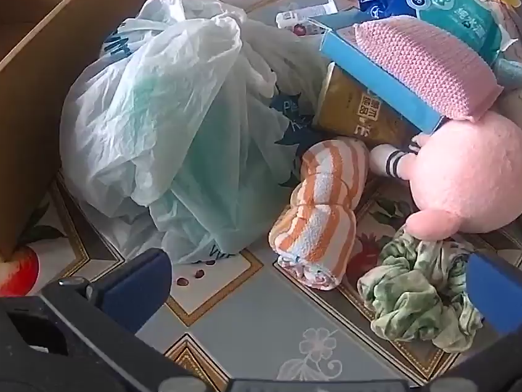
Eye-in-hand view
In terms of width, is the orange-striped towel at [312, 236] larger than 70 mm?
no
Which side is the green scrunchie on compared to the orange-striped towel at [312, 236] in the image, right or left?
right
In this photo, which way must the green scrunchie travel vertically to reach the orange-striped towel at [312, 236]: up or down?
up
